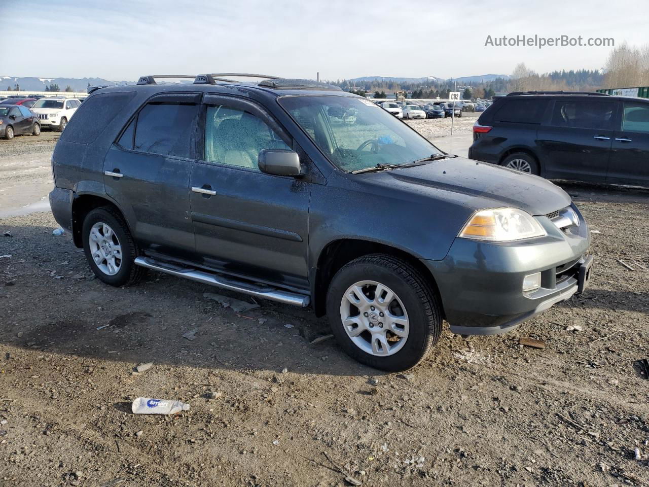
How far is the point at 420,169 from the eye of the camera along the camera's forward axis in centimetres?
420

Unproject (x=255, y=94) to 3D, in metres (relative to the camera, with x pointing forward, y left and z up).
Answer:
(4.37, 0.54, 1.17)

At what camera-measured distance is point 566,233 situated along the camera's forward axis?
3881 mm

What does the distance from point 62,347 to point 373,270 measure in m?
2.49

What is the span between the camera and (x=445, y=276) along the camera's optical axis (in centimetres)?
344

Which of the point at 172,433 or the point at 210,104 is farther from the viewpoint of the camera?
the point at 210,104

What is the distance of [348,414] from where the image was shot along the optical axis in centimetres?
332

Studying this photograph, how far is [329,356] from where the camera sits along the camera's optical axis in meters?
4.05

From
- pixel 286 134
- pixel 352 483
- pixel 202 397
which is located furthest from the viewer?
pixel 286 134

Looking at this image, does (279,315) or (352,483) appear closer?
(352,483)

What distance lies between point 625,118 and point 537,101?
1495 millimetres

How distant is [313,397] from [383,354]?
1.90 ft

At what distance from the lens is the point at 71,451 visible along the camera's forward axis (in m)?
2.99

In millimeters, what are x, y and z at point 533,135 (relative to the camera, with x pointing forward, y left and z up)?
(10094, -3799, 1957)

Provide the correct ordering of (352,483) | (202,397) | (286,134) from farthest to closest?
(286,134) → (202,397) → (352,483)

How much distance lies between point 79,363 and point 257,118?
2.24 meters

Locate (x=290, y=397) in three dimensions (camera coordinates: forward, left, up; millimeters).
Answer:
(3518, 217, -974)

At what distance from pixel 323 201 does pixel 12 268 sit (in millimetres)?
4148

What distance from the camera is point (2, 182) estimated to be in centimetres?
1195

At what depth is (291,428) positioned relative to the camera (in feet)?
10.5

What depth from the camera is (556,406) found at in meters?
3.34

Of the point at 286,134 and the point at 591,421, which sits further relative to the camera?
the point at 286,134

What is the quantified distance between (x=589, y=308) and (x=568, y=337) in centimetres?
66
